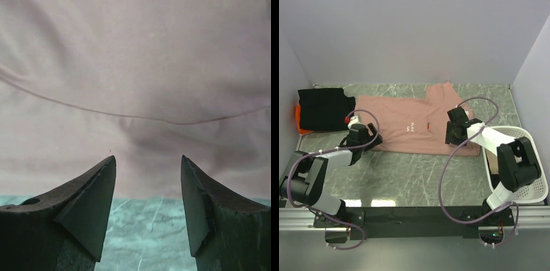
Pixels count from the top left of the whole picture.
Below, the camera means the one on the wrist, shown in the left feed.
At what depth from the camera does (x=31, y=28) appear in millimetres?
155

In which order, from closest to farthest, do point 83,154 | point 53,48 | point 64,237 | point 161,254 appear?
point 64,237
point 53,48
point 83,154
point 161,254

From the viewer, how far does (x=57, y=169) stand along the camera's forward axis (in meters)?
0.20

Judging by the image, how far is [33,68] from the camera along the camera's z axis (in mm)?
165

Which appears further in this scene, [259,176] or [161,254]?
[161,254]

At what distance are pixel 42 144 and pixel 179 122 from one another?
0.11 meters

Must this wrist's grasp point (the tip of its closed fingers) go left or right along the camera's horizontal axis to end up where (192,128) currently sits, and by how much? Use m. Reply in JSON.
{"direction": "right", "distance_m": 0.035}

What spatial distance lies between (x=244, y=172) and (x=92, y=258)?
0.441 ft

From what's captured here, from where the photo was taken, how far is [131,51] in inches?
5.94

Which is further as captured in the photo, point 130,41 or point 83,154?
point 83,154

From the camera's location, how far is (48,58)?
0.529ft

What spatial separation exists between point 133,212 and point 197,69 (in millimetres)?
138

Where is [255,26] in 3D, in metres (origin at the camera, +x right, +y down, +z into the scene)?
(0.077, -0.070, 0.134)

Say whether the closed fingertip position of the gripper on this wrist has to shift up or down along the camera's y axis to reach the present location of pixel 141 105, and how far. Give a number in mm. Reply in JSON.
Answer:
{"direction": "up", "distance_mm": 40}

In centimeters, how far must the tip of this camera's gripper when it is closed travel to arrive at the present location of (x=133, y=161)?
3.6

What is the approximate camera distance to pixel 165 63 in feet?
0.49

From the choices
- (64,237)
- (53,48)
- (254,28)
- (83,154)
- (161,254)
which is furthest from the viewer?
(161,254)

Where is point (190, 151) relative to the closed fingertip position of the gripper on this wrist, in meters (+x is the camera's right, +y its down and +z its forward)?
(0.035, -0.004, 0.025)

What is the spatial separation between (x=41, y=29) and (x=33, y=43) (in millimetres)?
12

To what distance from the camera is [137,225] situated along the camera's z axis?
0.700ft

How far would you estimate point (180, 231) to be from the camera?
210 mm

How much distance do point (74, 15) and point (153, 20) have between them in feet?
0.17

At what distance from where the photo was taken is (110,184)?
134mm

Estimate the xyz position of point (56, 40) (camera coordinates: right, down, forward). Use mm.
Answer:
(-54, -65, 156)

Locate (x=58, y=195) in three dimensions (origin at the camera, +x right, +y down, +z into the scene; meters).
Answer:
(-0.028, 0.022, 0.084)

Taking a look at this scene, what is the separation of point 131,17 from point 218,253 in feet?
0.46

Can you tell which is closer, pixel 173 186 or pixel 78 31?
pixel 78 31
